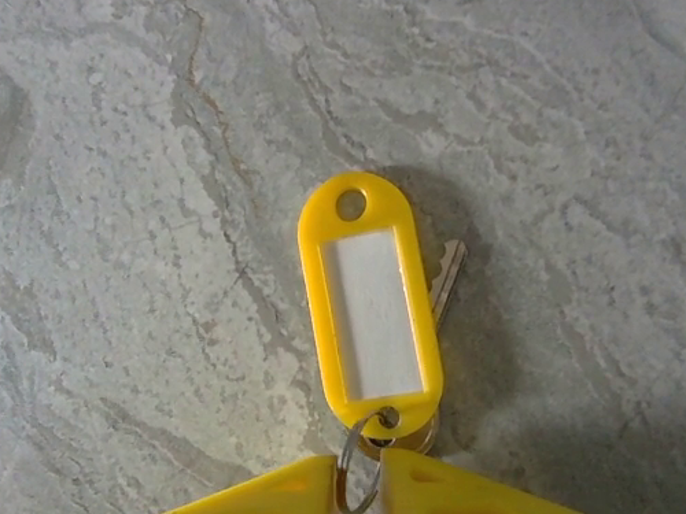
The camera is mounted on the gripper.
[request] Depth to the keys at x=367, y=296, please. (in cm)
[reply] 10.0
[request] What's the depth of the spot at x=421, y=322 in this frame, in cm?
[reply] 9.5
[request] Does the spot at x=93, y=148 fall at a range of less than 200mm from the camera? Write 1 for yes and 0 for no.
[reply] 1
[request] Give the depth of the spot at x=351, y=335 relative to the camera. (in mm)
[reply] 100
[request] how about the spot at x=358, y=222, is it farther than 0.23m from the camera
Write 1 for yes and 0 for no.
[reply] 0
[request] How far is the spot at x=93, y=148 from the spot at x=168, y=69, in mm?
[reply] 23
